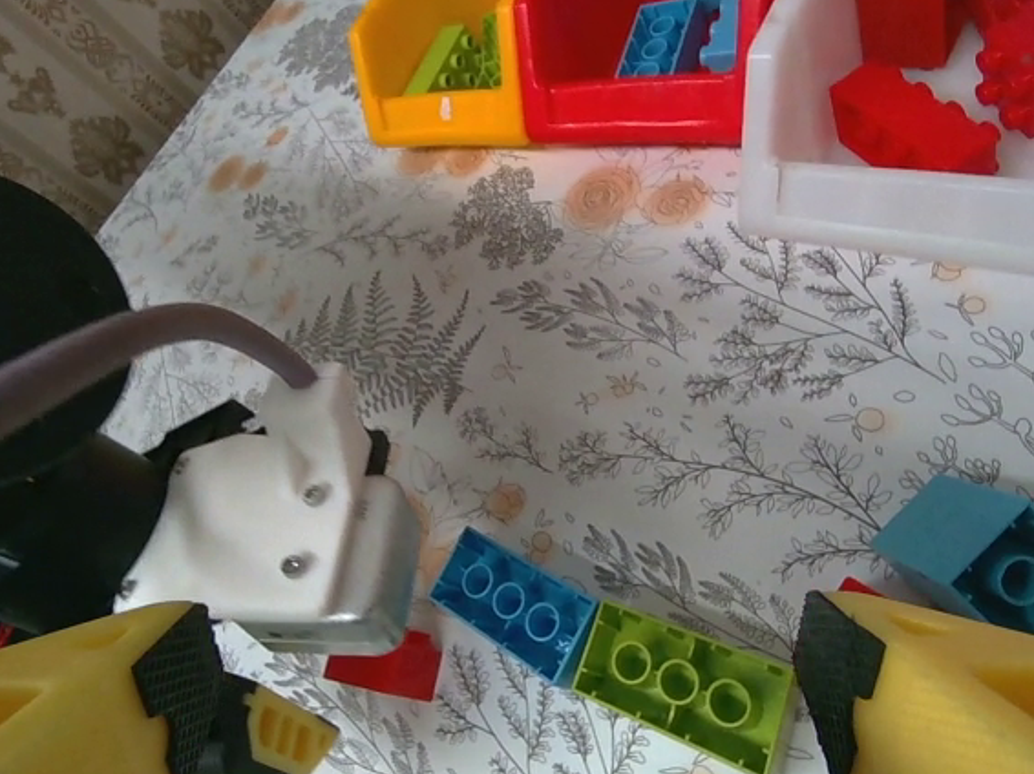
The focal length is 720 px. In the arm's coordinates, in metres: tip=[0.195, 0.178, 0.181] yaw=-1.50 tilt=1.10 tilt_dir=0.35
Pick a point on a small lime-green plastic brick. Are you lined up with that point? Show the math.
Small lime-green plastic brick: pixel (718, 698)
Spot straight below the gripper: (758, 735)
Gap right in the image ≈ -0.009 m
Gap up in the image ≈ 0.011 m
Image right, in the arm's axes = (cos(yaw), sin(yaw)) = (cos(-1.50), sin(-1.50)) = (0.071, -0.997)
Image up, in the arm's axes = (-sin(yaw), cos(yaw)) = (0.997, 0.071)
Move = gap right × image right + gap up × image up = -0.009 × (0.071, -0.997) + 0.011 × (0.997, 0.071) = (0.010, 0.010) m
New position = tip + move = (0.195, 0.178) + (0.010, 0.010) = (0.205, 0.188) m
Length of the move = √(0.010² + 0.010²) = 0.014 m
Lined up (within 0.02 m)? 0.014 < 0.02, so yes
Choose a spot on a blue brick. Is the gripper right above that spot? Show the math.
Blue brick: pixel (516, 605)
Spot straight below the gripper: (758, 735)
Gap right in the image ≈ -0.077 m
Gap up in the image ≈ 0.049 m
Image right, in the arm's axes = (cos(yaw), sin(yaw)) = (cos(-1.50), sin(-1.50)) = (0.071, -0.997)
Image up, in the arm's axes = (-sin(yaw), cos(yaw)) = (0.997, 0.071)
Move = gap right × image right + gap up × image up = -0.077 × (0.071, -0.997) + 0.049 × (0.997, 0.071) = (0.043, 0.080) m
New position = tip + move = (0.195, 0.178) + (0.043, 0.080) = (0.238, 0.258) m
Length of the move = √(0.043² + 0.080²) = 0.091 m
Lined up (within 0.02 m)? 0.091 ≥ 0.02, so no
